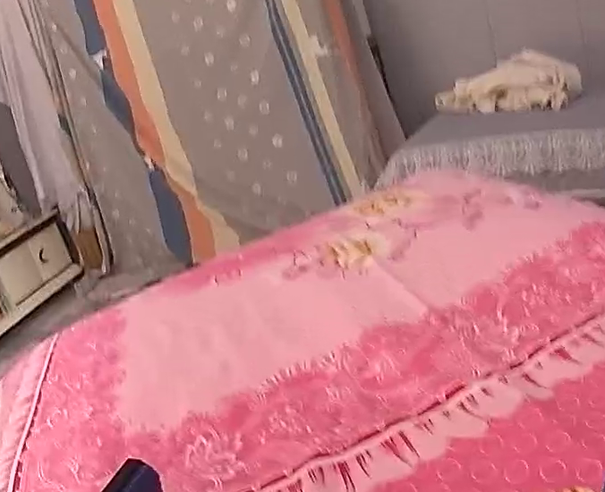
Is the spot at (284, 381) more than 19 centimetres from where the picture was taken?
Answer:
yes
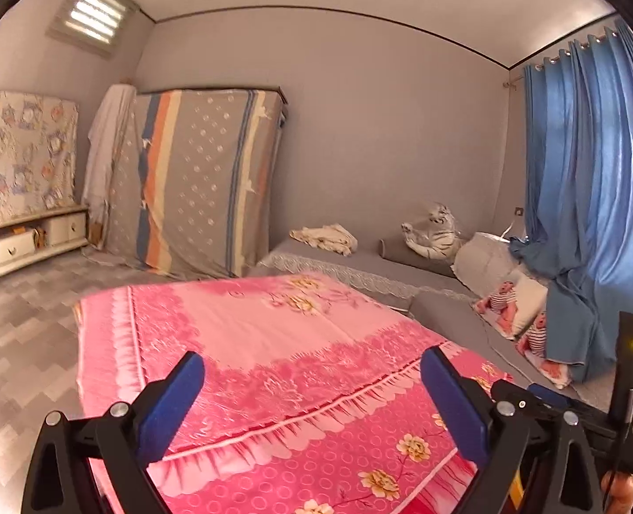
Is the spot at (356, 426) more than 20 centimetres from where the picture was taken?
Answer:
yes
